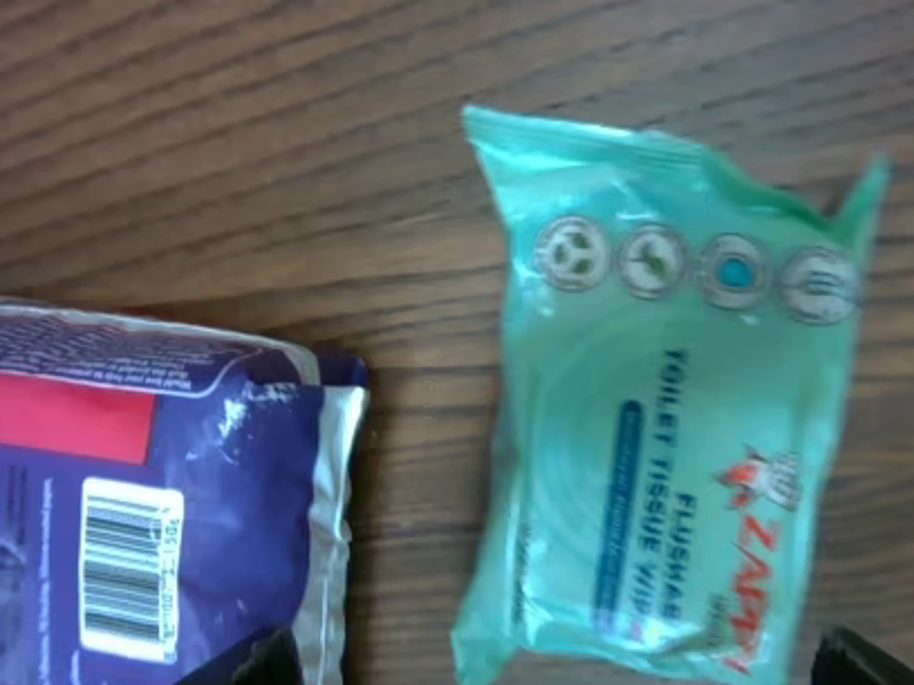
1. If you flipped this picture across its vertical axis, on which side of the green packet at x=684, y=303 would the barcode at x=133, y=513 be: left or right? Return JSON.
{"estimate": "right"}
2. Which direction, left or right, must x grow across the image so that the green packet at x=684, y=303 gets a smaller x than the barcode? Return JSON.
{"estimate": "left"}
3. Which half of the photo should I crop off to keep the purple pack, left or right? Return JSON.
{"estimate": "right"}
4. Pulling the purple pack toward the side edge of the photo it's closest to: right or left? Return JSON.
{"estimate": "left"}
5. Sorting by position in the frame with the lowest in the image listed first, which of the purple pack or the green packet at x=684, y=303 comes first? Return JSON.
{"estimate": "the purple pack"}
